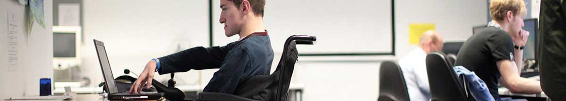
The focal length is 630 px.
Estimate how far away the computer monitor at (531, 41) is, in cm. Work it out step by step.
Edge pixels: (531, 18), (530, 58)
True span ≈ 25.5 cm
Span in pixels = sqrt((531 - 530)^2 + (58 - 18)^2) = 40 px
Distance from the camera = focal length * true span / span in pixels = 630 * 25.5 / 40 = 401.6 cm
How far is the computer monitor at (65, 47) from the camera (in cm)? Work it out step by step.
Edge pixels: (66, 25), (66, 68)
True span ≈ 33.6 cm
Span in pixels = 68 - 25 = 43 px
Distance from the camera = focal length * true span / span in pixels = 630 * 33.6 / 43 = 492.3 cm
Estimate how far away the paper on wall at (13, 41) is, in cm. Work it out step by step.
Edge pixels: (12, 13), (12, 71)
True span ≈ 19.5 cm
Span in pixels = 71 - 13 = 58 px
Distance from the camera = focal length * true span / span in pixels = 630 * 19.5 / 58 = 211.8 cm
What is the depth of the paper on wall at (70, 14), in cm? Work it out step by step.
Edge pixels: (68, 3), (68, 25)
True span ≈ 18.9 cm
Span in pixels = 25 - 3 = 22 px
Distance from the camera = focal length * true span / span in pixels = 630 * 18.9 / 22 = 541.2 cm
